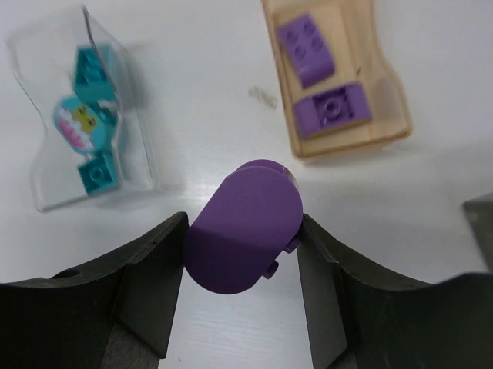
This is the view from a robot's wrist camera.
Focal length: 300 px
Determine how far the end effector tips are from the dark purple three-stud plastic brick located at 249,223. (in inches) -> Roughly 0.9 inches
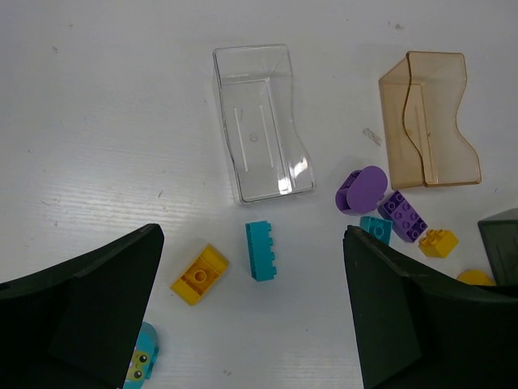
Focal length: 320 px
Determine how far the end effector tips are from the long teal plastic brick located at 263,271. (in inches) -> Roughly 7.9 inches
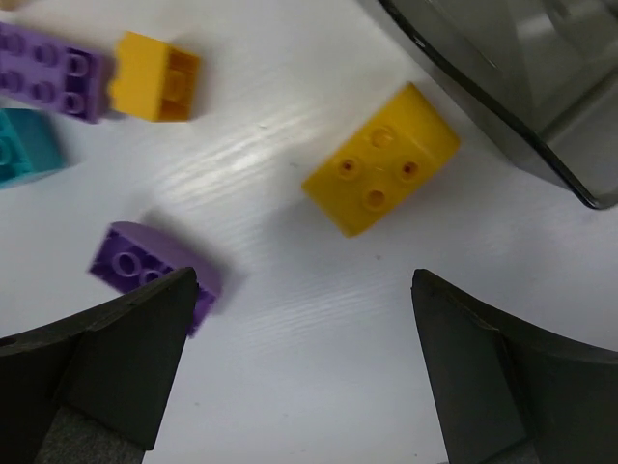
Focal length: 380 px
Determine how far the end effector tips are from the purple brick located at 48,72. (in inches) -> Roughly 5.8 inches
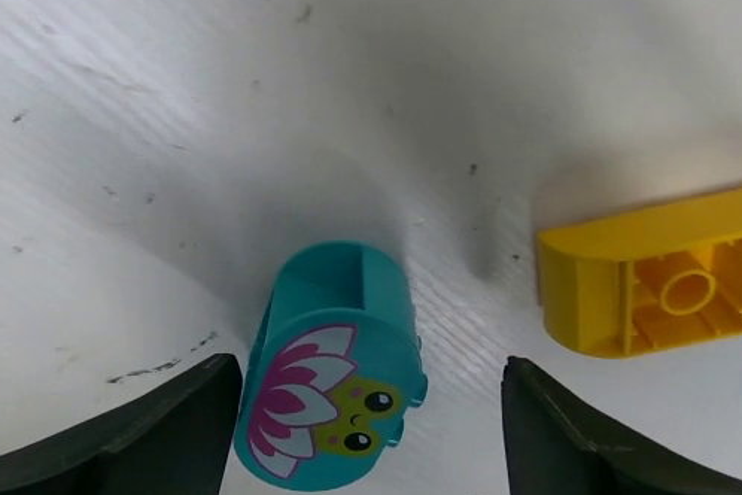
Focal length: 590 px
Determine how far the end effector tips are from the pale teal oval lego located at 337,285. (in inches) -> Roughly 0.9 inches
